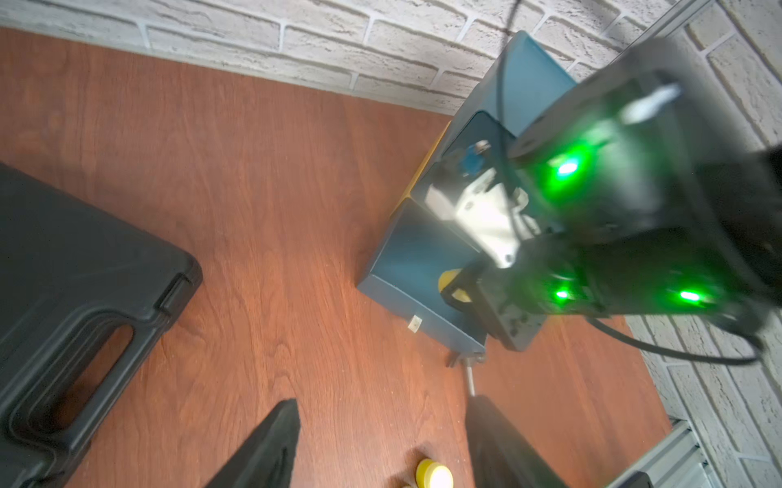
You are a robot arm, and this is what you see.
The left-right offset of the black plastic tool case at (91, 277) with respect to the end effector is 25.0 cm to the left.
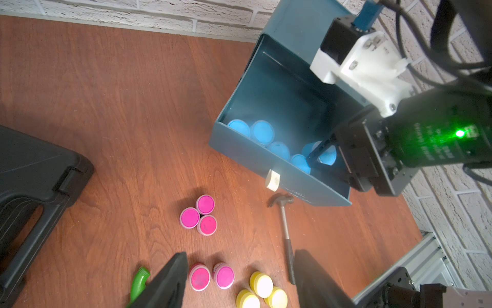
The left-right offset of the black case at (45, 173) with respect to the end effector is 26.0 cm to the left.
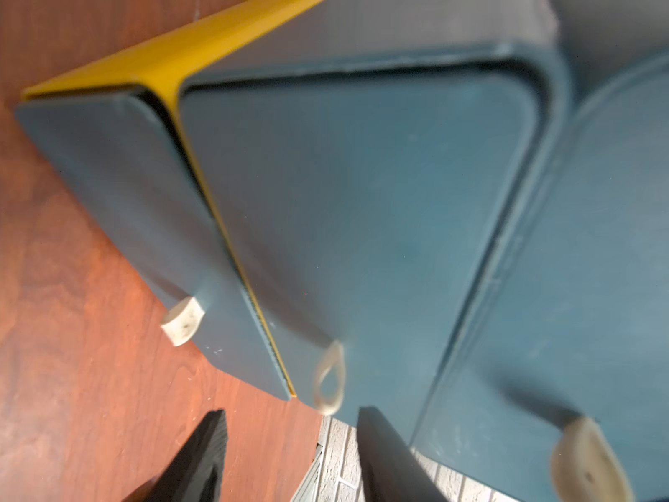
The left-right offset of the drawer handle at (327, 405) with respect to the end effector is 1.2 cm to the right.
